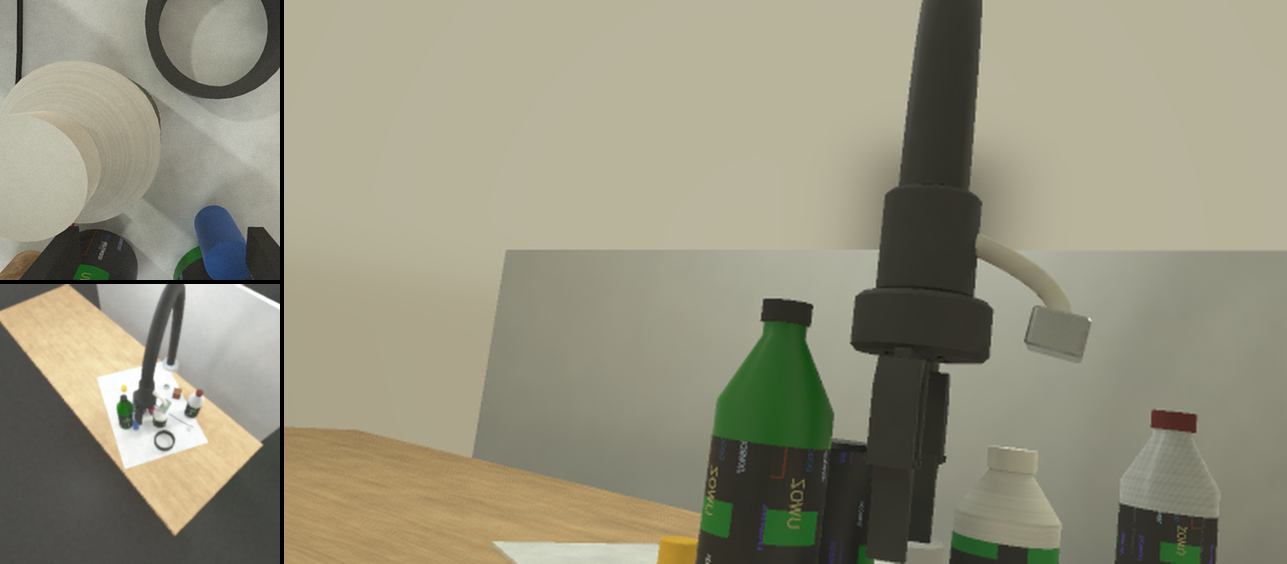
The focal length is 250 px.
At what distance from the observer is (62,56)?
18.5 cm

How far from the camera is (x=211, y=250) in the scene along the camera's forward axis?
0.149 meters

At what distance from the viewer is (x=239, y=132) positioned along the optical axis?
0.604ft

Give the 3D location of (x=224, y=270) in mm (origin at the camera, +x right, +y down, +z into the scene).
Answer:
(51, 79, 150)

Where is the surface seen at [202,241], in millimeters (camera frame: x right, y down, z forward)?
(41, 67, 165)

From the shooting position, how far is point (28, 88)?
0.087m

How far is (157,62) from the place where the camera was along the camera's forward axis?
0.517 feet

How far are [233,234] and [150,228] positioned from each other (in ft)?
0.232

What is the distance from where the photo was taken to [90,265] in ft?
0.524

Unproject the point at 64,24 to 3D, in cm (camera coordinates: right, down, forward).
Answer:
(-5.2, -8.0, 18.1)

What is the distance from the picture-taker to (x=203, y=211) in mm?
190

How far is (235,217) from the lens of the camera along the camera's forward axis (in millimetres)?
195

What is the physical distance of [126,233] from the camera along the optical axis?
205 mm
